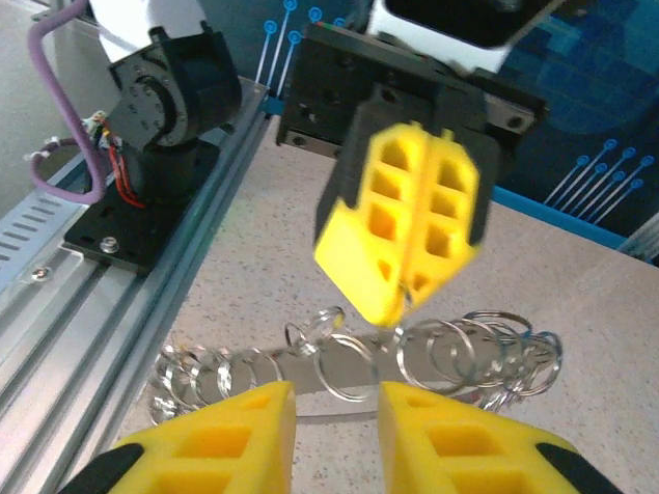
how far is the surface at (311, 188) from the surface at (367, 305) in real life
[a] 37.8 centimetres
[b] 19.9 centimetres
[a]
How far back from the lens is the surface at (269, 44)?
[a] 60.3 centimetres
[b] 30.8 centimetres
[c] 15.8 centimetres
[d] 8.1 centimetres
[a]
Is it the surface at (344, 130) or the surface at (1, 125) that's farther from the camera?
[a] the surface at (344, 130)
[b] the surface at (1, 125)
[b]
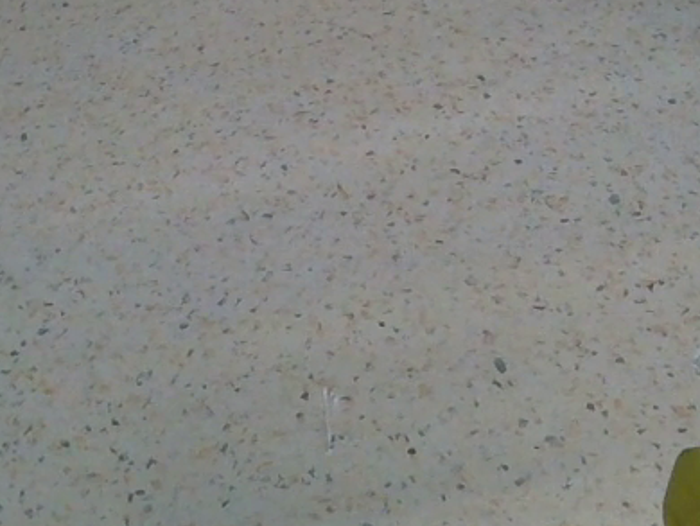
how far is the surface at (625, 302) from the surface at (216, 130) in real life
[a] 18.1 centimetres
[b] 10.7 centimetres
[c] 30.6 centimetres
[a]
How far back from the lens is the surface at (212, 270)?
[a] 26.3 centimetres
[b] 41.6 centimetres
[a]
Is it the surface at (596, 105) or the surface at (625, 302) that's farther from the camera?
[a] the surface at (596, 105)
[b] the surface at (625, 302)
[a]
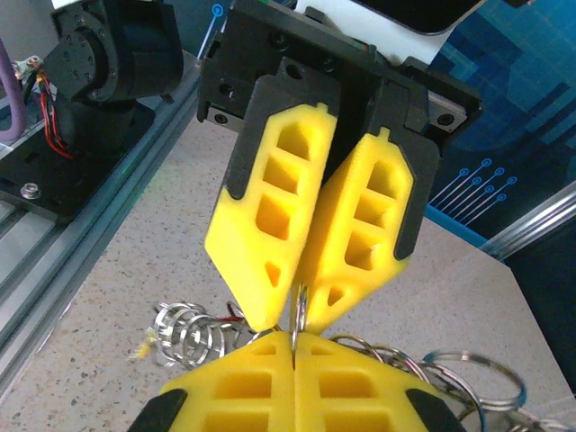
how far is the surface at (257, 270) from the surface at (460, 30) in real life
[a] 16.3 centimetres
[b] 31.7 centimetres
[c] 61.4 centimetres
[c]
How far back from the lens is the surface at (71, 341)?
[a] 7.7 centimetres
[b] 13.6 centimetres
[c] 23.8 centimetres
[c]
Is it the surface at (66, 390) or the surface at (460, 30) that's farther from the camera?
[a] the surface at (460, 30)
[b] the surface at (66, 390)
[a]
